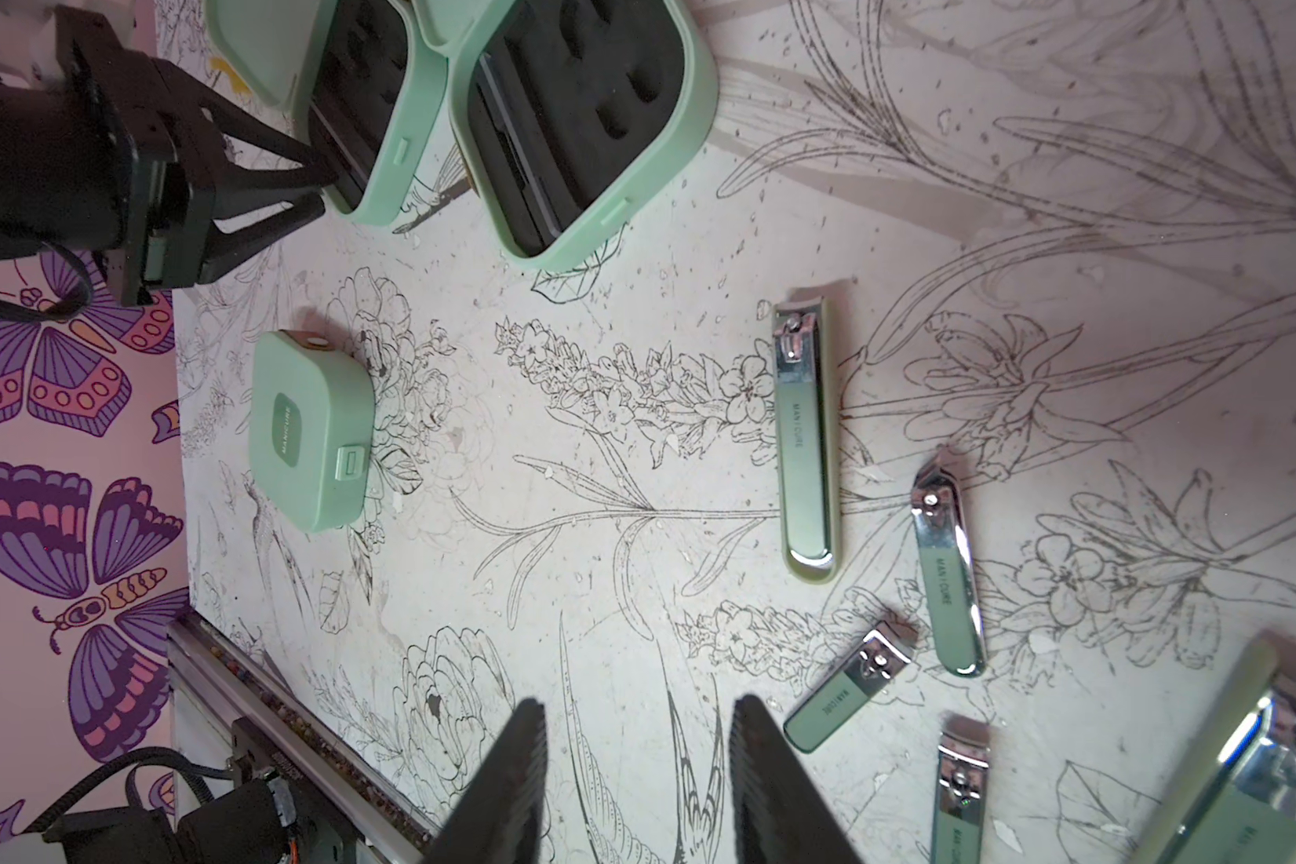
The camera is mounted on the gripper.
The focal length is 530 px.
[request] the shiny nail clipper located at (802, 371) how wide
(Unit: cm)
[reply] Approximately 1.8 cm
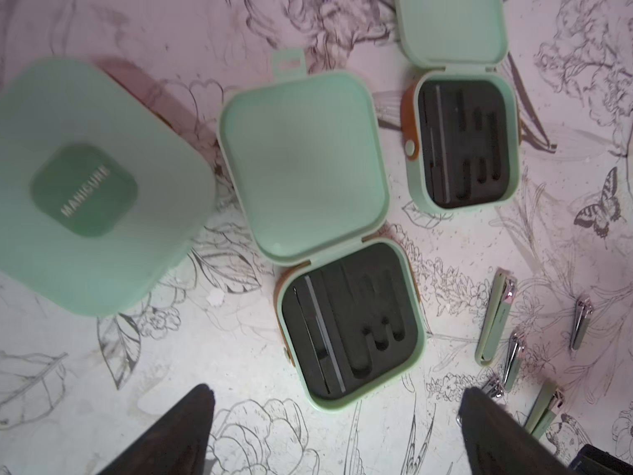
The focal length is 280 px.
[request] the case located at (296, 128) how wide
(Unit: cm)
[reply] Approximately 10.0 cm
